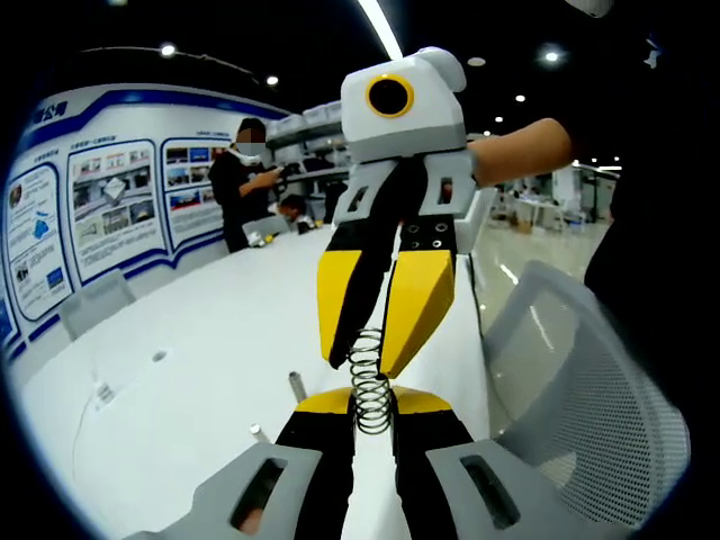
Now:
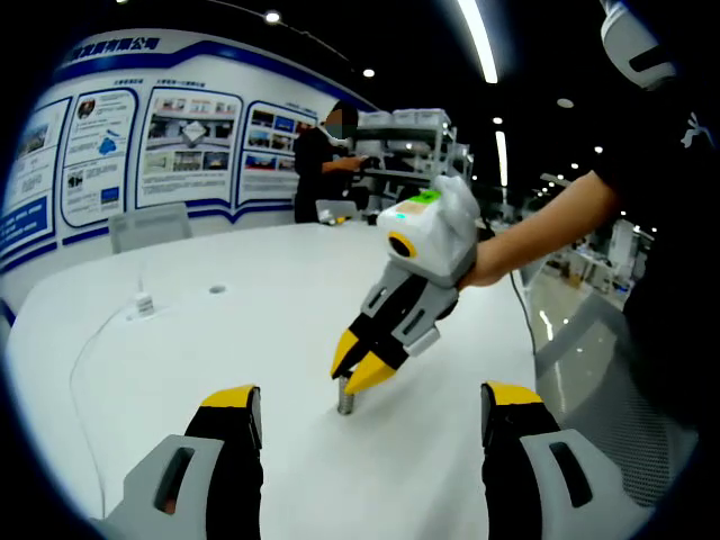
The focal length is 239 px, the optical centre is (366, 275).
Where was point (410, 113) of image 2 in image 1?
[319, 110]
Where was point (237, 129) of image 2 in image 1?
[155, 174]
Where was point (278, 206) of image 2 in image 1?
[212, 239]
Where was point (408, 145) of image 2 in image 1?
[328, 140]
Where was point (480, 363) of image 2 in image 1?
[418, 369]
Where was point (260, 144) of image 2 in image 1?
[180, 182]
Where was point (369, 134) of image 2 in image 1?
[285, 140]
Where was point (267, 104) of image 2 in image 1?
[178, 139]
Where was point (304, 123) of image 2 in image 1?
[218, 147]
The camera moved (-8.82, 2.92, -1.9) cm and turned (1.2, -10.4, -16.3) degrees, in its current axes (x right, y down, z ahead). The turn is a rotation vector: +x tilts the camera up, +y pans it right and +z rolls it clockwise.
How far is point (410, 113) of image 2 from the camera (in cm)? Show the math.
Same point in image 1: (319, 110)
Lens distortion: too large to triangulate
Estimated depth: about 222.0 cm
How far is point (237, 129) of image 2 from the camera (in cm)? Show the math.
Same point in image 1: (155, 174)
Lens distortion: too large to triangulate
Estimated depth: about 169.8 cm
